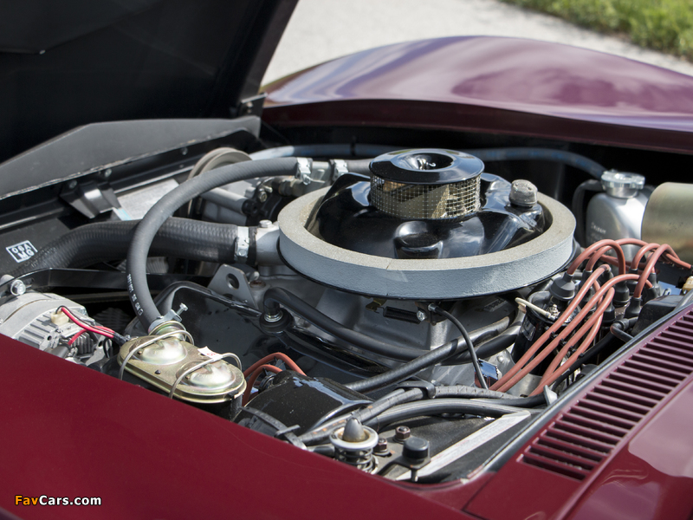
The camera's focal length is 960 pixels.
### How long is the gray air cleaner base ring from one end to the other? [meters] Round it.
0.4 metres

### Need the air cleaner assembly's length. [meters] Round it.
0.4 metres

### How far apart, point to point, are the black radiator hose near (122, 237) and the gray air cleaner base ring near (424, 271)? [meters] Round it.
0.5 metres

